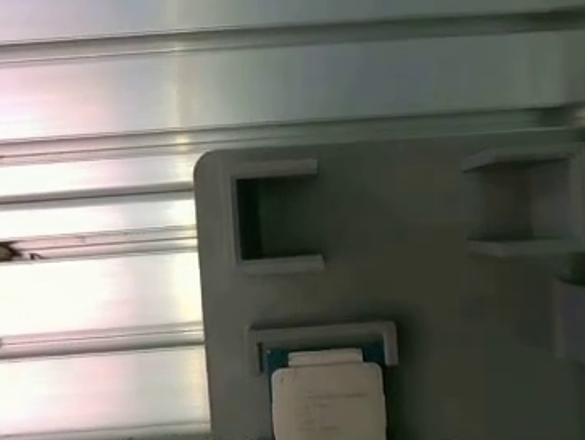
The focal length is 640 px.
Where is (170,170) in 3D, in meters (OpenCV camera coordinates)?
(-0.050, -0.020, 0.260)

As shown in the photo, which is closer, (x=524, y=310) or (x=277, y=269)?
(x=277, y=269)

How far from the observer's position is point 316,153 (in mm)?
254

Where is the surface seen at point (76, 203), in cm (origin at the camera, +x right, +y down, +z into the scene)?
(-8.8, -0.7, 26.1)

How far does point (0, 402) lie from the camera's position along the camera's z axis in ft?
0.86

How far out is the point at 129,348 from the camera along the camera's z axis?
0.26 meters

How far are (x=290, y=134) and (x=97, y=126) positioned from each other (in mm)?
78

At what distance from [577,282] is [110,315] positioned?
0.622 ft

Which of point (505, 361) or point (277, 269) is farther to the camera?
point (505, 361)

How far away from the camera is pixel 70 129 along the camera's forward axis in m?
0.26

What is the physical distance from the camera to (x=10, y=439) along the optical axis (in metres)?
0.26

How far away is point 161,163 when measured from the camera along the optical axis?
260 mm

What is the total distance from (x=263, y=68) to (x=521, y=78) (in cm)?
10.6

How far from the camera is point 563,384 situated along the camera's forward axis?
0.26 meters

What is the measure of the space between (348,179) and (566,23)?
113 mm

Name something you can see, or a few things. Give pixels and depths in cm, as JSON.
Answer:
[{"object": "slatted aluminium table", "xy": [112, 42], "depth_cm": 26.0}, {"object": "cpu", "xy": [331, 416], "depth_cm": 24.1}]

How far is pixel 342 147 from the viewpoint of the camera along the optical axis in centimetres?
25.4
